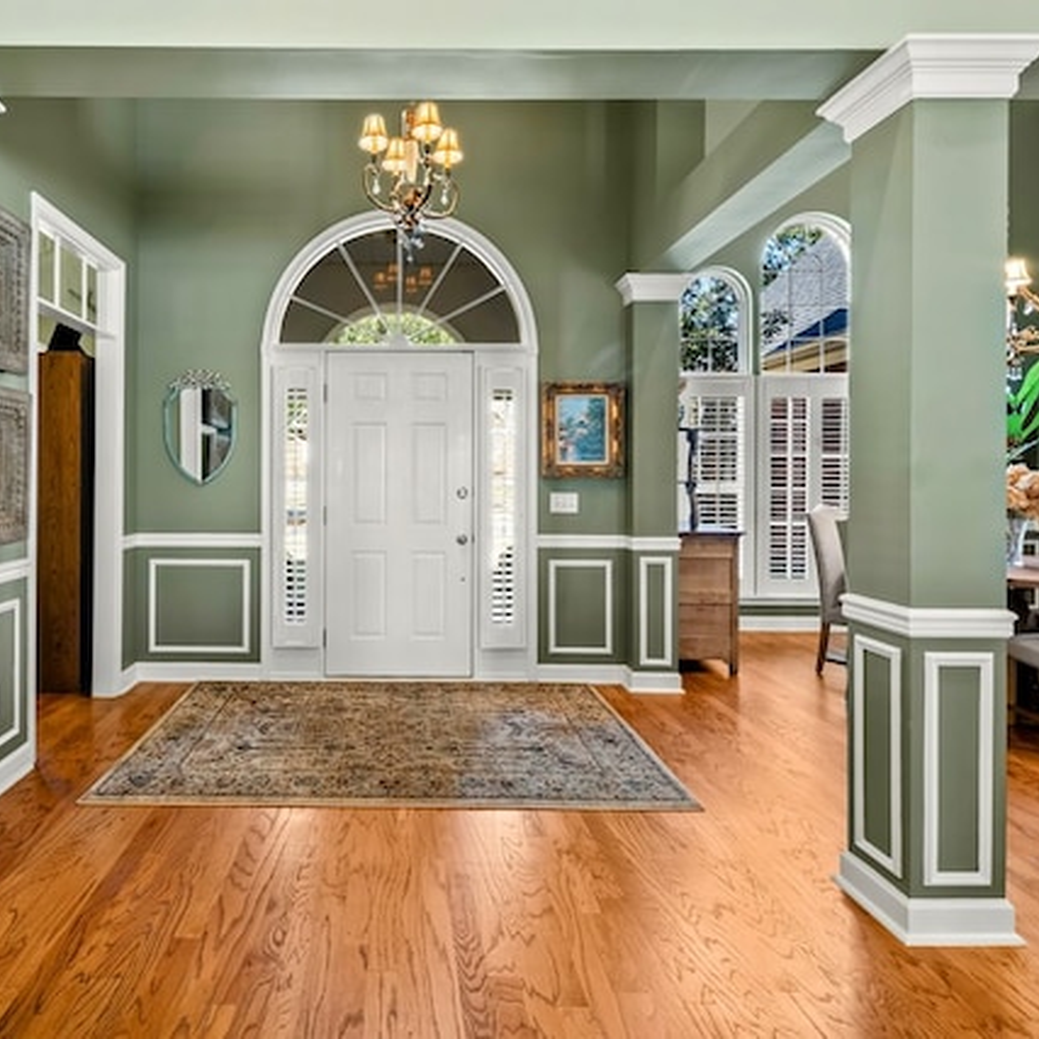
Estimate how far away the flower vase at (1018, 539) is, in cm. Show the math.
Endpoints: (1020, 517), (1018, 566)
Real size ≈ 25.6 cm
Size in pixels = √((1020 - 1018)² + (566 - 517)²) = 49 px
Focal length ≈ 890 px
Distance from the camera = focal length · real size / size in pixels = 890 · 25.6 / 49 = 465.0 cm
